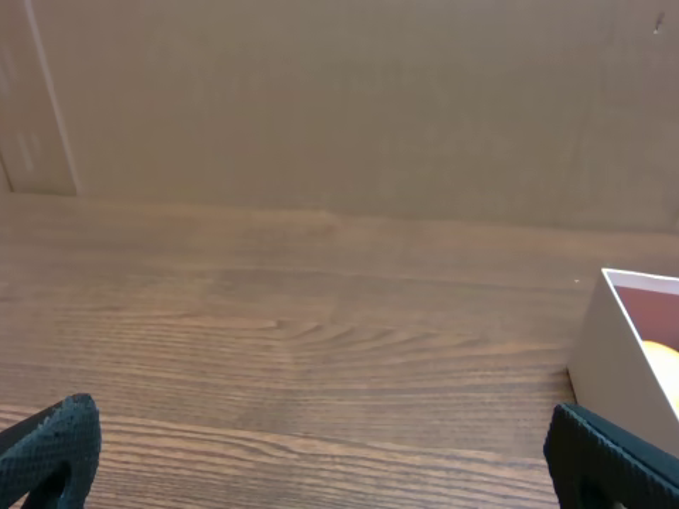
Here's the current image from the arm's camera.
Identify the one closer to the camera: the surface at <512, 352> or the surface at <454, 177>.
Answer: Looks like the surface at <512, 352>.
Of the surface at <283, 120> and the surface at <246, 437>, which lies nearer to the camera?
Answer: The surface at <246, 437> is the nearer one.
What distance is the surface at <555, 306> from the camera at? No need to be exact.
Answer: Close to 447 mm.
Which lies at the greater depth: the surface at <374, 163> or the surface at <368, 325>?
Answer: That would be the surface at <374, 163>.
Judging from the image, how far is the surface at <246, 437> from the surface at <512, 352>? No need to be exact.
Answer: approx 225 mm
